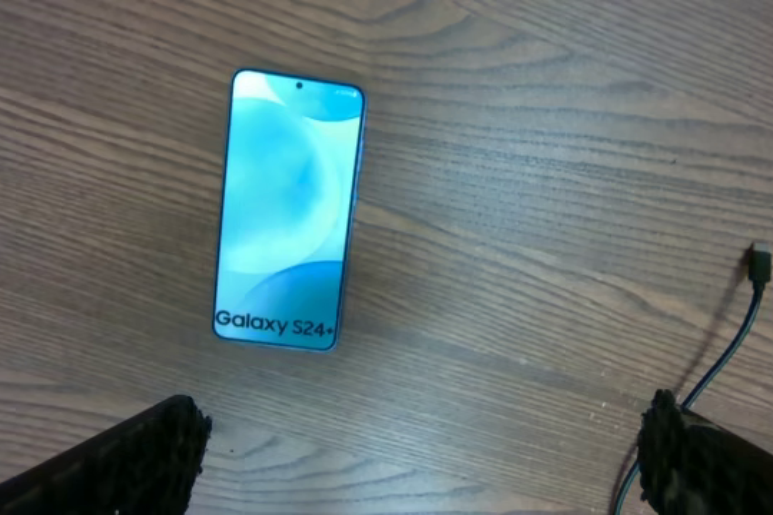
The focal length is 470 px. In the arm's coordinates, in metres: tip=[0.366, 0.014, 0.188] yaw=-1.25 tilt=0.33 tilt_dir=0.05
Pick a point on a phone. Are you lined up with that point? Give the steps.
Phone: at (295, 122)
Spot straight below the gripper: (398, 268)
Gap right in the image ~ -0.057 m
Gap up in the image ~ 0.084 m
Image right, in the arm's axes = (cos(yaw), sin(yaw)) = (cos(-1.25), sin(-1.25)) = (0.315, -0.949)
Image up, in the arm's axes = (-sin(yaw), cos(yaw)) = (0.949, 0.315)
Move = gap right * image right + gap up * image up = -0.057 * (0.315, -0.949) + 0.084 * (0.949, 0.315) = (0.062, 0.081) m
Target = tip + move = (0.366, 0.014) + (0.062, 0.081) = (0.428, 0.095) m
Distance to move = sqrt(0.062**2 + 0.081**2) = 0.102 m
Lined up (within 0.02 m)? 0.102 >= 0.02, so no
